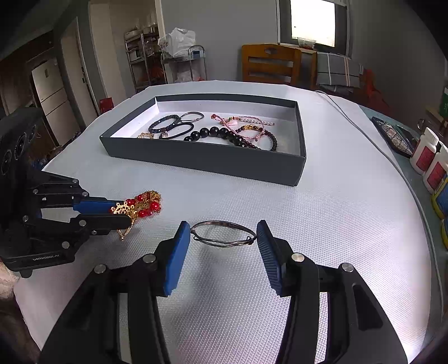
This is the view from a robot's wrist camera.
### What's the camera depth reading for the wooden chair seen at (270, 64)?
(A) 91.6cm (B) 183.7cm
(A)

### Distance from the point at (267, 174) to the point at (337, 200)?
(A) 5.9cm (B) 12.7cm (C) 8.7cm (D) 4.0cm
(C)

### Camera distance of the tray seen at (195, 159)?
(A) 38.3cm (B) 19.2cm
(B)

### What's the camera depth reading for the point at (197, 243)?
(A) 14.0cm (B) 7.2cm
(A)

